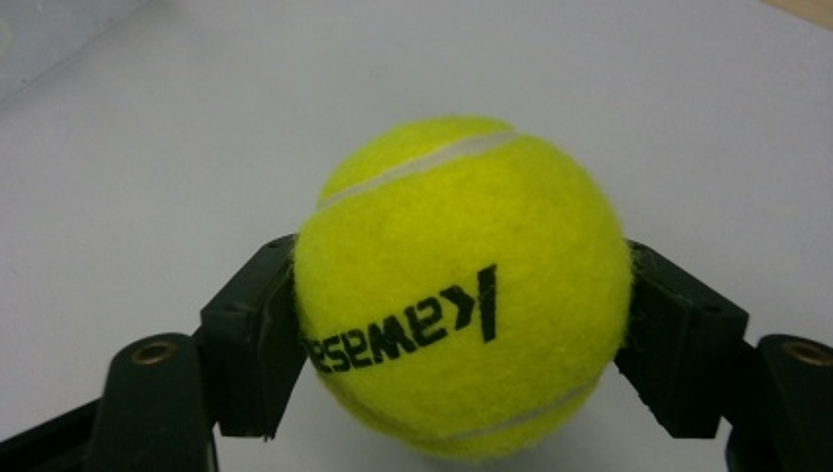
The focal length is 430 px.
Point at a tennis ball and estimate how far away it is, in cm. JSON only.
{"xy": [464, 256], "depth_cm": 6.4}
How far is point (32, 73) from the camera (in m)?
0.20
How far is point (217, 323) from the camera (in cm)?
6.7
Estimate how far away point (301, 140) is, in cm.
17.8
